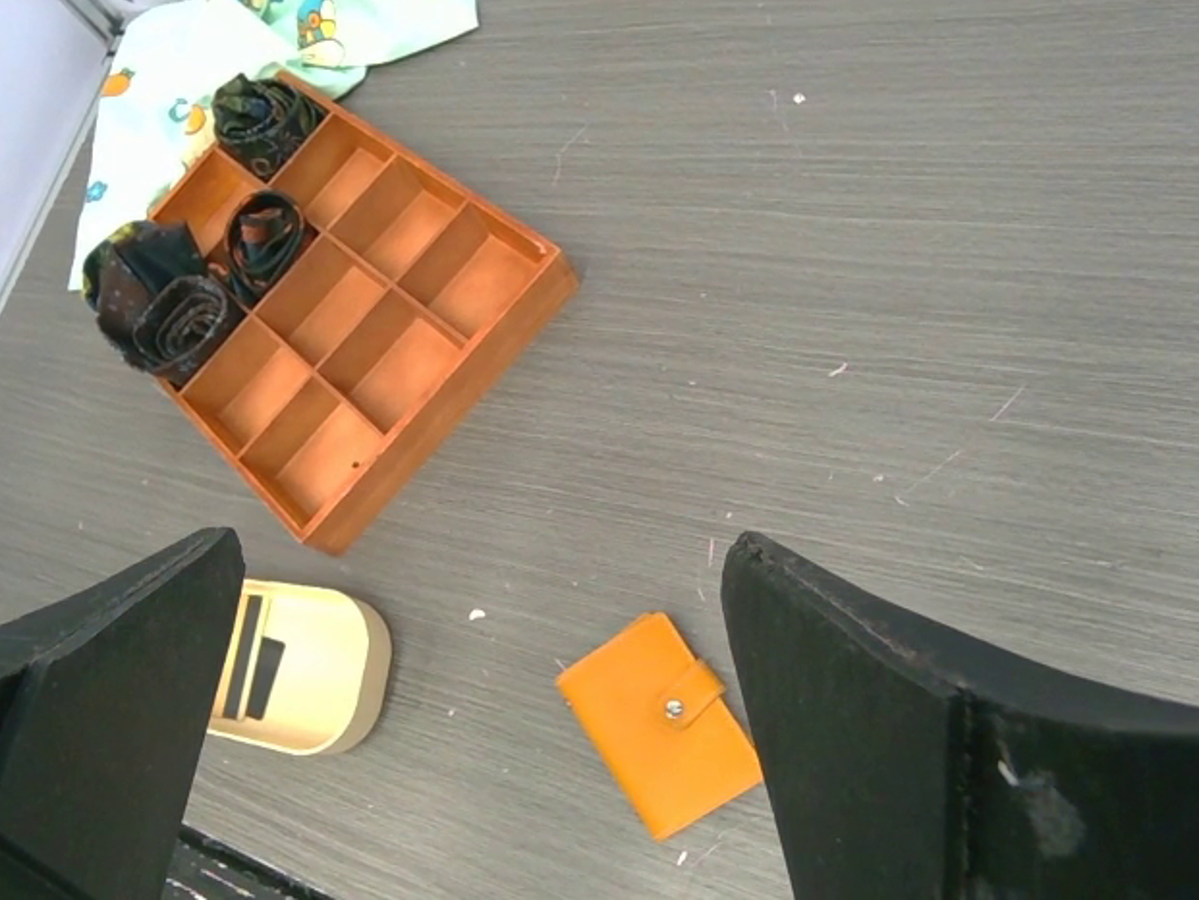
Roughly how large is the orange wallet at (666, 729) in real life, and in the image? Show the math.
True span ≈ 10.3 cm
Endpoints: (611, 640), (715, 807)
Span in the image = √((715 − 611)² + (807 − 640)²) = 197 px
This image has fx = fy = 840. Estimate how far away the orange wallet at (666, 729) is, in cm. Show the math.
Depth = focal length × true span / span in the image = 840 × 10.3 / 197 = 43.9 cm
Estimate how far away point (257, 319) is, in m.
0.633
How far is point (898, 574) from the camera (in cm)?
46.3
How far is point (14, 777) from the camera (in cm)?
8.0
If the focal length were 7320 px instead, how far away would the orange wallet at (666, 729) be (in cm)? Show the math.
Depth = focal length × true span / span in the image = 7320 × 10.3 / 197 = 382.7 cm
